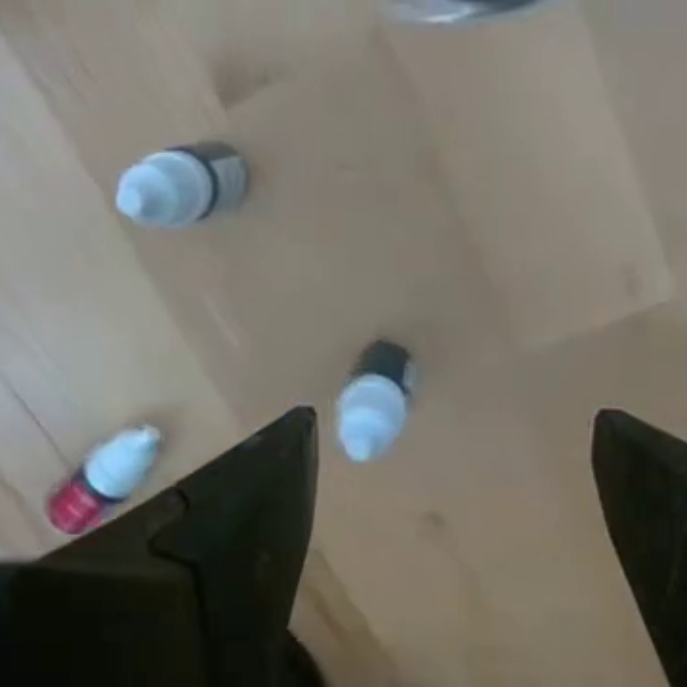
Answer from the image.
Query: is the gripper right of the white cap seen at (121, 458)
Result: Yes.
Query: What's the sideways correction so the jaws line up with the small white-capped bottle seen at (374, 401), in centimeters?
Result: Left by 2 centimetres.
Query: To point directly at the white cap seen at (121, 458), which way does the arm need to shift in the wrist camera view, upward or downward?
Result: Down.
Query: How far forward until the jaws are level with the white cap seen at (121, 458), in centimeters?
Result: About 7 centimetres.
